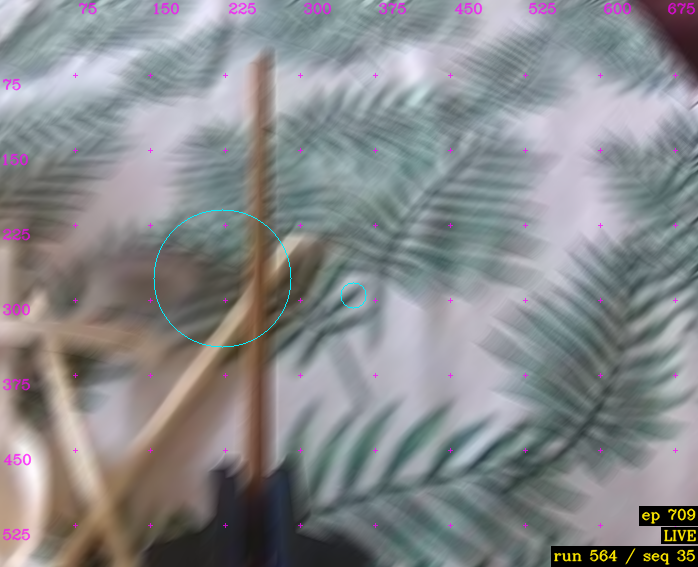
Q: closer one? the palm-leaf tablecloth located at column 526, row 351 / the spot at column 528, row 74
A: The palm-leaf tablecloth located at column 526, row 351.
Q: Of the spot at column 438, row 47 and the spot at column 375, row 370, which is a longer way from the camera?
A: The spot at column 438, row 47.
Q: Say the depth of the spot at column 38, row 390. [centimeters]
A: 21.8 centimetres.
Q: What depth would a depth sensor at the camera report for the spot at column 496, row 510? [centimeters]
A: 18.9 centimetres.
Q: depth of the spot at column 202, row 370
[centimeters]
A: 22.1 centimetres.
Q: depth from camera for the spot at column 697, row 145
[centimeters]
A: 32.4 centimetres.
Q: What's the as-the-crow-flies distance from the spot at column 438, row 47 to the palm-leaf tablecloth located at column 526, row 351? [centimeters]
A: 23.3 centimetres.
